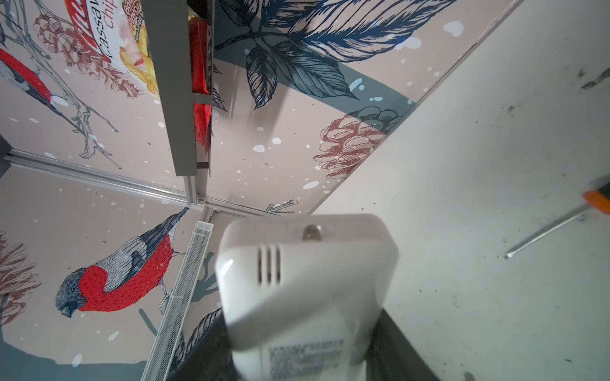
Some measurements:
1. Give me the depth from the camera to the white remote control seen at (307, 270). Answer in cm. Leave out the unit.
5.9
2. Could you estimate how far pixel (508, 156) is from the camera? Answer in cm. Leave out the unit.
23.0
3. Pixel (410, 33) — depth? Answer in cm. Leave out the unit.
33.3
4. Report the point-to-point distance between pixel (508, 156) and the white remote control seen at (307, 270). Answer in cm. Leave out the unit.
28.3
